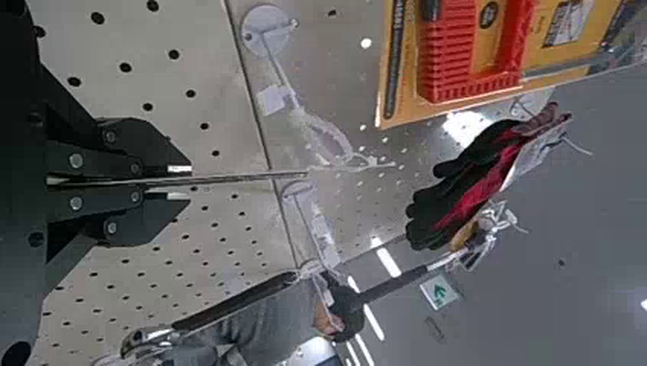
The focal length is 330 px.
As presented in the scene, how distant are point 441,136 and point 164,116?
307 mm

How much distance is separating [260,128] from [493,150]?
217 millimetres

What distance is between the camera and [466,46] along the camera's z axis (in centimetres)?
18.7

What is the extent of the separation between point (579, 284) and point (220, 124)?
1965 millimetres

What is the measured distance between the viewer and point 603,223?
1456 millimetres

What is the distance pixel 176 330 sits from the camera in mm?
265

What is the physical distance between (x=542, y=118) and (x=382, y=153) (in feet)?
0.60

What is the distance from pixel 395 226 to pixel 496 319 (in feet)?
6.72

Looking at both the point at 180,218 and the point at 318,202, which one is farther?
the point at 318,202

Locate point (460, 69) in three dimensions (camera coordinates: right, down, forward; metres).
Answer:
(0.079, -0.070, 0.195)

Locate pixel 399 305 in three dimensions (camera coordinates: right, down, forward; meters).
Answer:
(0.689, 1.120, 3.104)

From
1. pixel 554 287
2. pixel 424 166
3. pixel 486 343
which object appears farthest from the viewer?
pixel 486 343

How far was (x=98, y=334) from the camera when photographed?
1.214 ft

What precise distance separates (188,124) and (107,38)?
0.237 feet

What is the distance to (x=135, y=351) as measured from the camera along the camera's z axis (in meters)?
0.25

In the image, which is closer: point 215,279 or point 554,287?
point 215,279

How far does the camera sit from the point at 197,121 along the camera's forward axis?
0.800 ft

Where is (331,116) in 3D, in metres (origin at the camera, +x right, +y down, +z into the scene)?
(0.006, -0.064, 0.299)

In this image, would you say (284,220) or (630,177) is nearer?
(284,220)

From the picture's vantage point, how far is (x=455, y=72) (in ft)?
0.64

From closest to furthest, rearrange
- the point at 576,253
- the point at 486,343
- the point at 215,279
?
the point at 215,279
the point at 576,253
the point at 486,343

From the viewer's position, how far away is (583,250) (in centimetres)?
155.5

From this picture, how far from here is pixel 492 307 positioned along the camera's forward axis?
7.073 feet
